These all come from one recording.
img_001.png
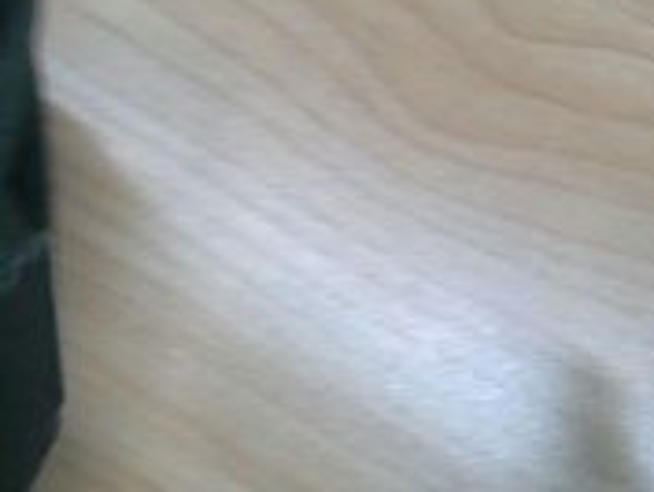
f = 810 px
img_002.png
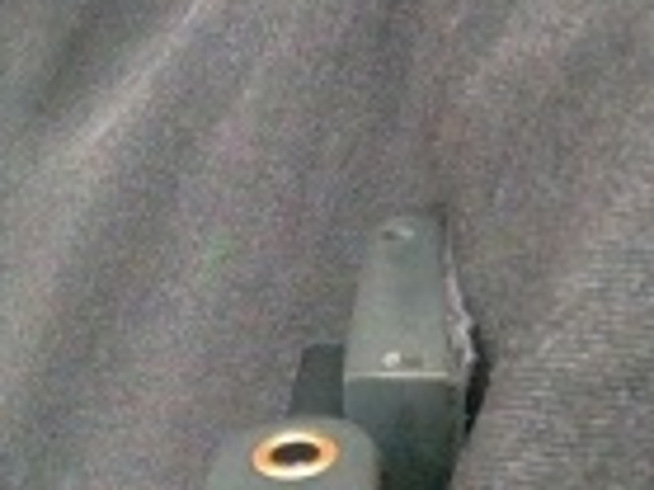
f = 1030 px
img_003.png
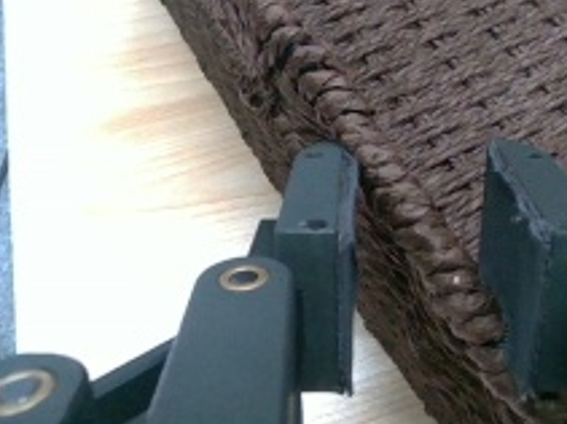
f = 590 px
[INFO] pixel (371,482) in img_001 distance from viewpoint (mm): 122
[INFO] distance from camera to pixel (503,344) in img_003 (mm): 90
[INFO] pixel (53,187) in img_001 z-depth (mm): 140
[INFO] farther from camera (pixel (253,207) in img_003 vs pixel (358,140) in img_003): pixel (253,207) in img_003
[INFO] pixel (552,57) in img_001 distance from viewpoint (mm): 146
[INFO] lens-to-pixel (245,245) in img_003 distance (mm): 221
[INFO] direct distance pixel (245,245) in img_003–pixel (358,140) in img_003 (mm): 115
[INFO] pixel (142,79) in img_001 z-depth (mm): 147
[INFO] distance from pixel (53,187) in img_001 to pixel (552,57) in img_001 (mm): 93
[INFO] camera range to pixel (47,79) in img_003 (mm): 267
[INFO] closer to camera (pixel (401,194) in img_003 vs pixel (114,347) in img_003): pixel (401,194) in img_003
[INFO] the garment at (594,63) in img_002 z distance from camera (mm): 73
